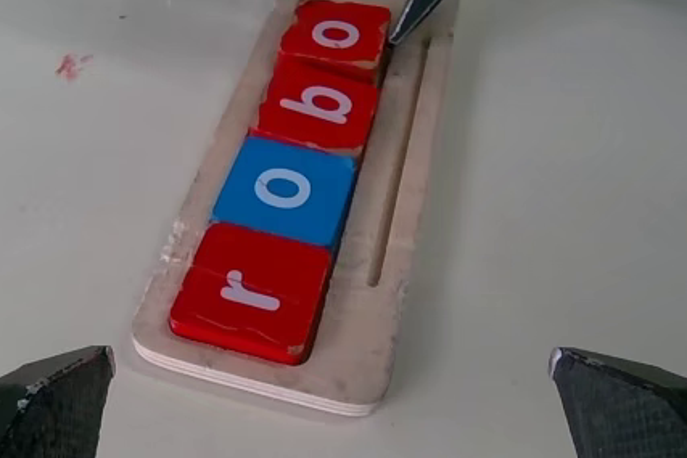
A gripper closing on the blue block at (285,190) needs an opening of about 3 cm.
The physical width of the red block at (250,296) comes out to 3 cm.
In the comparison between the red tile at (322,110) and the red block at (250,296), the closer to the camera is the red block.
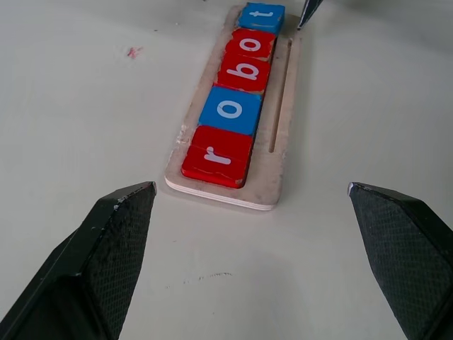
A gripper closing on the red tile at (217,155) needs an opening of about 3 cm.
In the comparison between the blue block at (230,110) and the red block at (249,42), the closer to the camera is the blue block.
